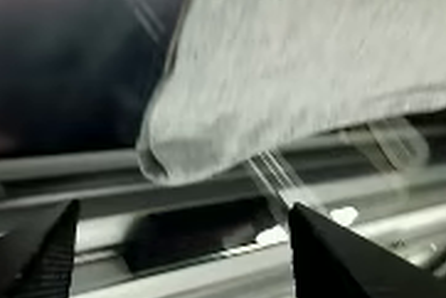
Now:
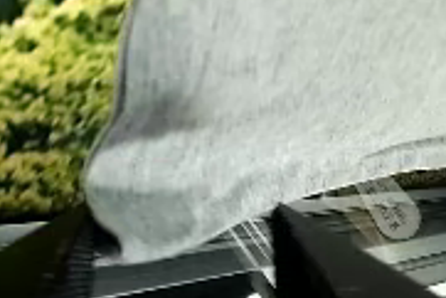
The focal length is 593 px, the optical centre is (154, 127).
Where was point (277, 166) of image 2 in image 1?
[289, 110]
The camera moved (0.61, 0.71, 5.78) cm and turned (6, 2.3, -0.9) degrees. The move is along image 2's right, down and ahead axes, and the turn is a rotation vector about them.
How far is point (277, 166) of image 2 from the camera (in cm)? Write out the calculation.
In image 1: (289, 110)
Lens distortion: small
Corrected for the turn = (289, 110) rotated by (-6, -2.3, 0.9) degrees = (264, 174)
Disparity in x = 264 - 277 = -13 px
Pixels from centre = 264 - 154 = 110 px
Depth = (focal length * move right - pixels from centre * move ahead) / disparity = (593 * 0.61 - 110 * 5.78) / (-13) = (361.73 - 635.8) / (-13) = -274.07 / (-13) = 21.1 cm
